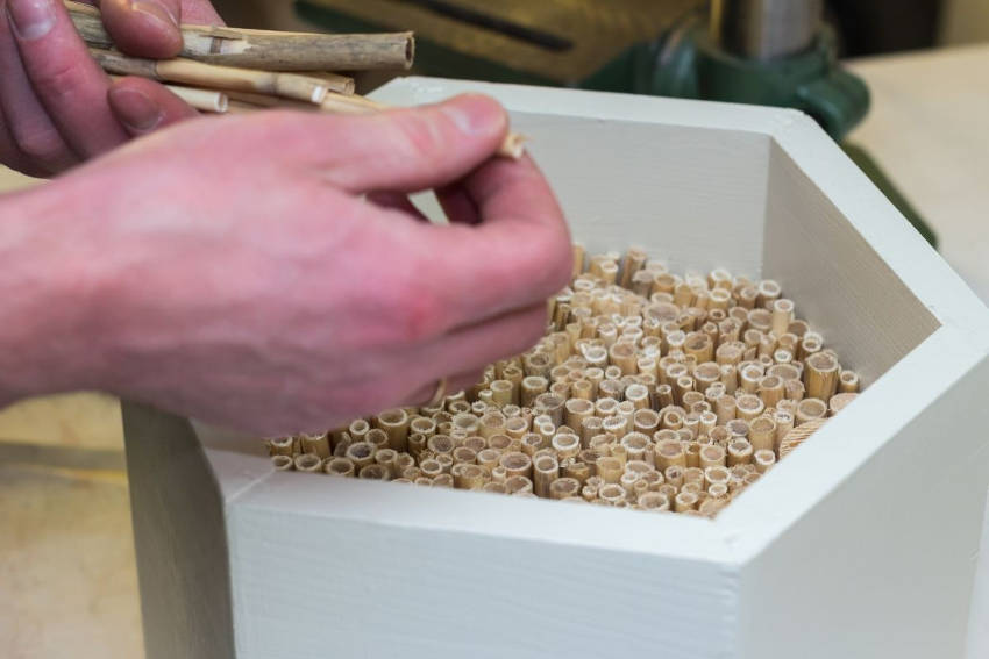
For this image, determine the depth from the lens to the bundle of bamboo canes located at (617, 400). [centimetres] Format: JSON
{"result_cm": 59.6}
